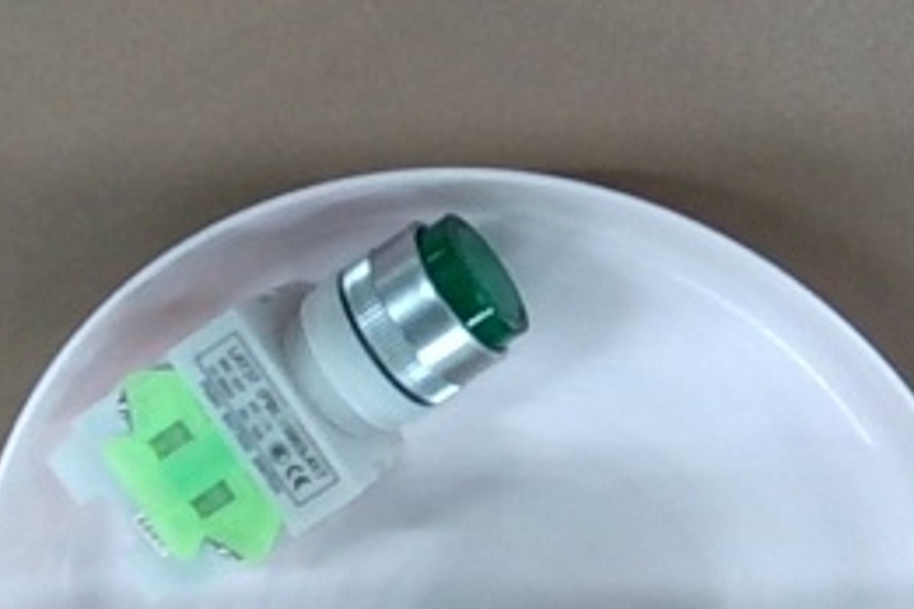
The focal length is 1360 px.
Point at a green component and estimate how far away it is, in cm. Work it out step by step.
Position in the image: (190, 481)
Endpoints: (122, 386), (242, 559)
Size in the image = sqrt((242 - 122)^2 + (559 - 386)^2) = 211 px
Physical size: about 3.4 cm
Depth = focal length * physical size / size in the image = 1360 * 3.4 / 211 = 21.9 cm
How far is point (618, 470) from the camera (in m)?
0.240
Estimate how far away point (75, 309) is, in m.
0.249
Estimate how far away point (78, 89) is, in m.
0.240
